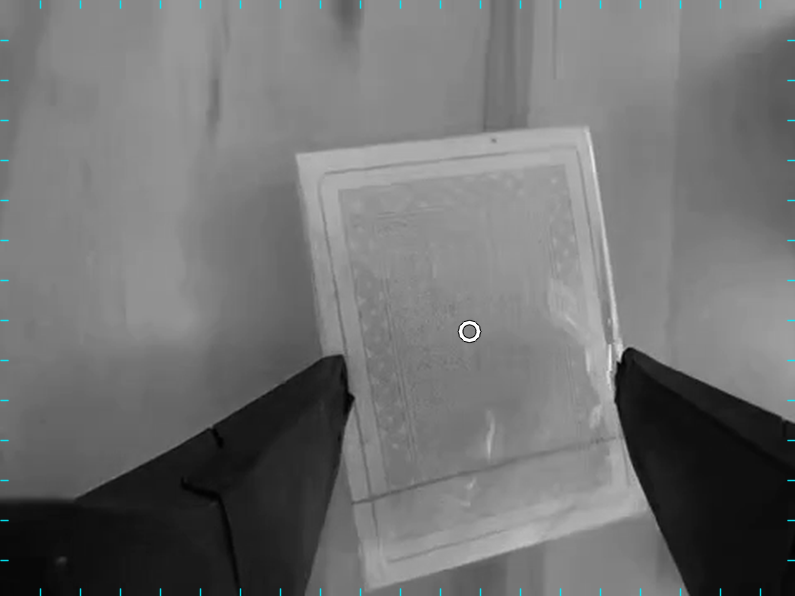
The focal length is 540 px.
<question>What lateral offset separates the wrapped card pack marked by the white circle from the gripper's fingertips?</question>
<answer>Left by 0.4 cm</answer>
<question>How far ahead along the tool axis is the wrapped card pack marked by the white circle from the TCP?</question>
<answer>Roughly 1.2 cm</answer>
